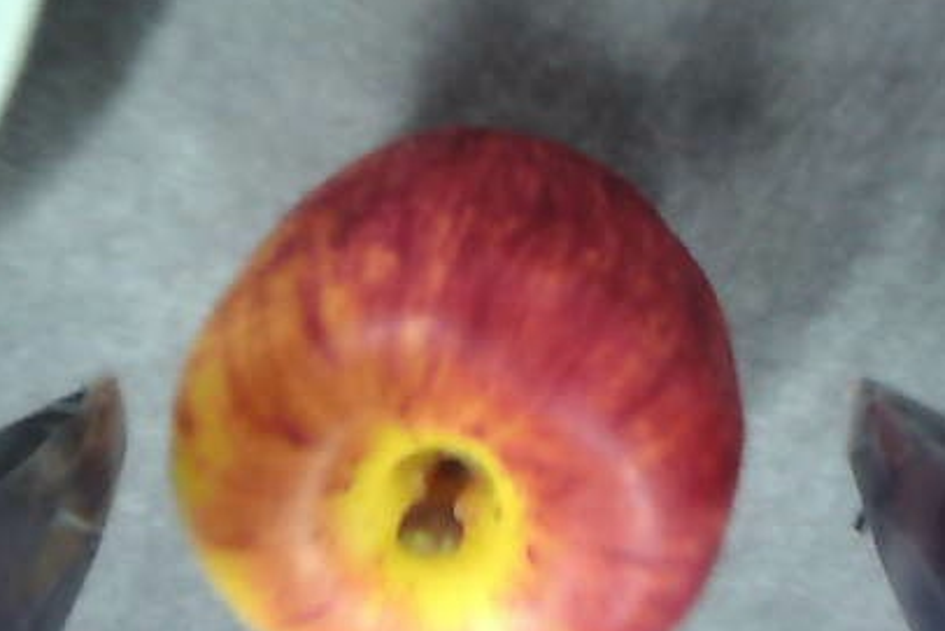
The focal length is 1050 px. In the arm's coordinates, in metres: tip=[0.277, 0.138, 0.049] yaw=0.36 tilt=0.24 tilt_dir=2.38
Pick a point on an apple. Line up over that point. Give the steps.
Apple: at (462, 417)
Spot straight below the gripper: (492, 408)
Error right in the image ≈ -0.002 m
Error up in the image ≈ 0.007 m
Image right, in the arm's axes = (cos(yaw), sin(yaw)) = (cos(0.36), sin(0.36)) = (0.936, 0.352)
Image up, in the arm's axes = (-sin(yaw), cos(yaw)) = (-0.352, 0.936)
Move = error right · image right + error up · image up = -0.002 · (0.936, 0.352) + 0.007 · (-0.352, 0.936) = (-0.004, 0.006) m
New position = tip + move = (0.277, 0.138) + (-0.004, 0.006) = (0.273, 0.144) m
Length of the move = √((-0.004)² + 0.006²) = 0.007 m
Lined up to begin with (within 0.02 m)? 0.007 < 0.02, so yes
